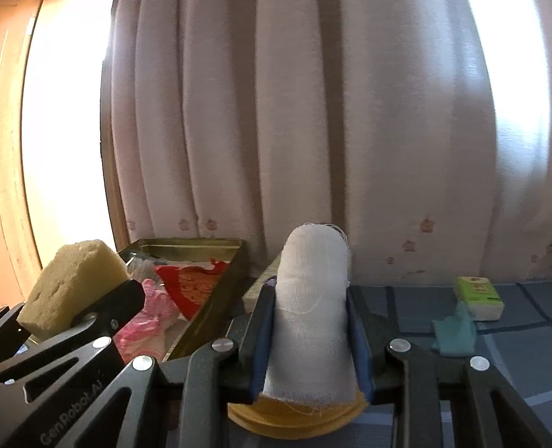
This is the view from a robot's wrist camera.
Depth to point (x=414, y=246), please. (Unit: mm) No need to be exact.
Maybe 308 mm.
depth of point (x=390, y=354)
(Unit: mm) No need to be exact.
It's about 67 mm away.
In three-dimensional space, how far apart are point (x=220, y=6) and point (x=363, y=269) in mm? No need to be exact.
~397 mm
Out of point (x=363, y=269) and point (x=309, y=21), which one is the farther away?
The farther one is point (x=363, y=269).
Depth estimate for point (x=268, y=54), please. (Unit: mm) No need to be exact.
It's 270 mm away.
What's the camera depth reading for point (x=220, y=6) in mm? No need to be exact.
Depth: 261 mm.
